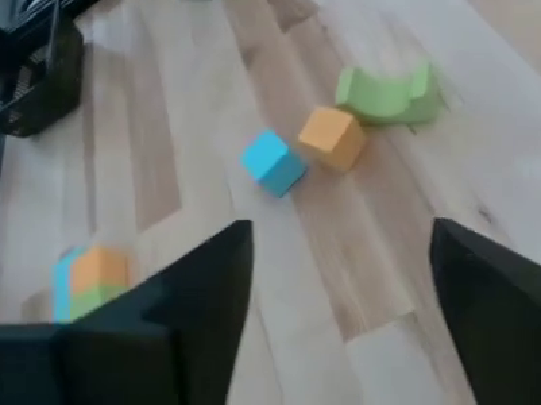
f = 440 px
(1) If you average the pixel positions of the blue cube @ [271, 162] and the curved green block @ [389, 91], is the result to the right or left of the curved green block @ [389, 91]?
Solution: Left.
(2) If paint floods the photo upward from the bottom, does the curved green block @ [389, 91] stay clear of it longer than the blue cube @ [271, 162]?
Solution: Yes.
(3) If I'm facing the camera, should I look to my right or left of the curved green block @ [389, 91] to find the blue cube @ [271, 162]?
Solution: Right.
